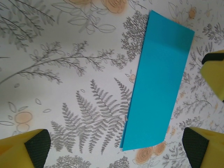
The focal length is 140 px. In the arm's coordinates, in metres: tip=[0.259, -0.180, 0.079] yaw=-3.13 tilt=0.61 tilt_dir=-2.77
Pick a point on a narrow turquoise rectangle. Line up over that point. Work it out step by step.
Narrow turquoise rectangle: at (159, 84)
Going straight down, the gripper lands at: (81, 103)
Gap right in the picture ≈ 0.120 m
Gap up in the picture ≈ 0.004 m
Picture right, in the arm's axes = (cos(yaw), sin(yaw)) = (cos(-3.13), sin(-3.13)) = (-1.000, -0.012)
Picture up, in the arm's axes = (-sin(yaw), cos(yaw)) = (0.012, -1.000)
Move = gap right · picture right + gap up · picture up = 0.120 · (-1.000, -0.012) + 0.004 · (0.012, -1.000) = (-0.120, -0.005) m
Target = tip + move = (0.259, -0.180) + (-0.120, -0.005) = (0.139, -0.185) m
Length of the move = √((-0.120)² + (-0.005)²) = 0.120 m
Lined up before moving (within 0.02 m)? 0.120 ≥ 0.02, so no
